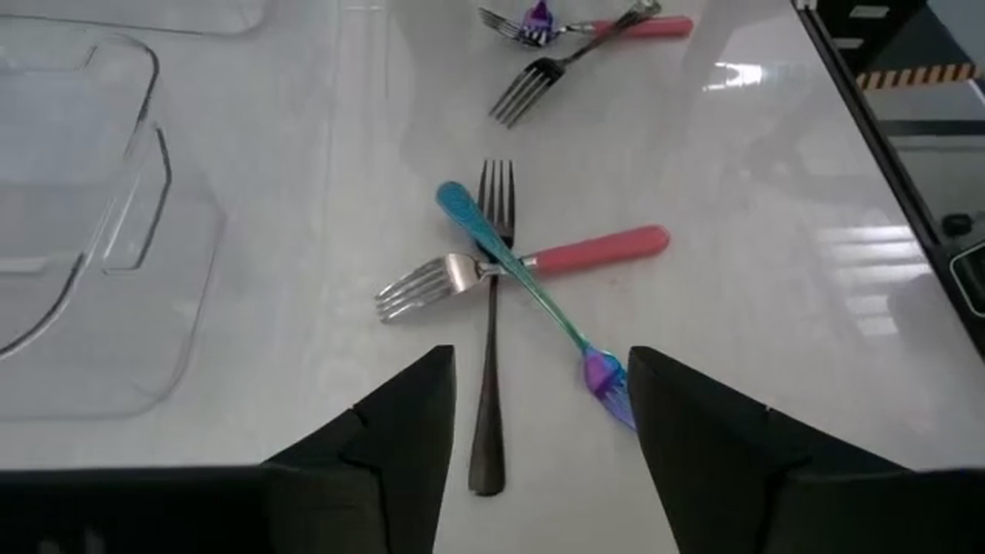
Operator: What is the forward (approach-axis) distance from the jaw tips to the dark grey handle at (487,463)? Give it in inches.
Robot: 4.7
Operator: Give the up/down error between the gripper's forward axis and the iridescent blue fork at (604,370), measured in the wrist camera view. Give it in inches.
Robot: down: 3.6
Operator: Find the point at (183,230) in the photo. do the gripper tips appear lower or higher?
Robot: lower
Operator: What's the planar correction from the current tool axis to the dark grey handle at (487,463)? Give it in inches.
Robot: left: 0.6, then down: 5.0
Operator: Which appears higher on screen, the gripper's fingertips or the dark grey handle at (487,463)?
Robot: the gripper's fingertips
